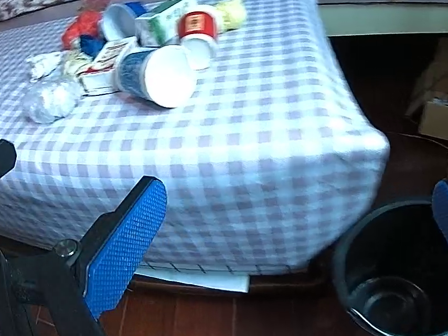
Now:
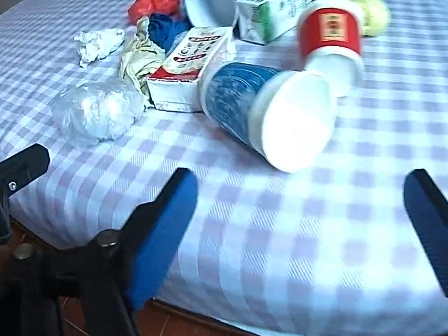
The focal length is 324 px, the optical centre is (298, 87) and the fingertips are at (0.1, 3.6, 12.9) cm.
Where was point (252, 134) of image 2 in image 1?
[141, 84]
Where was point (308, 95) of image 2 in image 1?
[172, 59]
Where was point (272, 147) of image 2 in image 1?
[154, 89]
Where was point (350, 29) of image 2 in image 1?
[206, 22]
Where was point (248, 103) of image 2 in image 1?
[139, 67]
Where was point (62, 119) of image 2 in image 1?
[30, 107]
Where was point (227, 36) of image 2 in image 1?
[132, 43]
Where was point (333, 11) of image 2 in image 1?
[195, 13]
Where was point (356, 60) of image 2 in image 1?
[209, 40]
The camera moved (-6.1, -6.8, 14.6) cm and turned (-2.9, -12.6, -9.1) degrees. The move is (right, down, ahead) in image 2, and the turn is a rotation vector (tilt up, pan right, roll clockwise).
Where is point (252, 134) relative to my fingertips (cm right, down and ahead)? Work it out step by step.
In image 1: (141, 84)
Lens distortion: significant, but it mostly cancels in the depth
Corrected for the turn = (141, 84) rotated by (2.9, 12.6, 9.1) degrees = (225, 51)
Disparity in y = 51 - 134 = -83 px
Pixels from centre = 51 - 87 = -36 px
Depth = (focal length · move down - pixels from centre · move ahead) / disparity = (324 · (-6.8) - (-36) · 14.6) / (-83) = (-2203.2 - (-525.6)) / (-83) = -1677.6 / (-83) = 20.2 cm
Right of the camera = (x - centre x) · depth / focal length = (252 - 298) · 20.2 / 324 = -2.9 cm
Down from the camera = (y - centre y) · depth / focal length = (134 - 87) · 20.2 / 324 = 2.9 cm
Offset = (right, down, depth) - fingertips = (-2.9, 2.9, 20.2) - (0.1, 3.6, 12.9) = (-3.0, -0.7, 7.3) cm
Between the fingers? no
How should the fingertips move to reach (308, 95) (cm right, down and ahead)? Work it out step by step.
In image 1: (172, 59)
Lens distortion: small
Corrected for the turn = (172, 59) rotated by (2.9, 12.6, 9.1) degrees = (255, 31)
Disparity in y = 31 - 95 = -64 px
Pixels from centre = 31 - 87 = -56 px
Depth = (focal length · move down - pixels from centre · move ahead) / disparity = (324 · (-6.8) - (-56) · 14.6) / (-64) = (-2203.2 - (-817.6)) / (-64) = -1385.6 / (-64) = 21.6 cm
Right of the camera = (x - centre x) · depth / focal length = (308 - 298) · 21.6 / 324 = 0.7 cm
Down from the camera = (y - centre y) · depth / focal length = (95 - 87) · 21.6 / 324 = 0.5 cm
Offset = (right, down, depth) - fingertips = (0.7, 0.5, 21.6) - (0.1, 3.6, 12.9) = (0.6, -3.1, 8.7) cm
Between the fingers? no
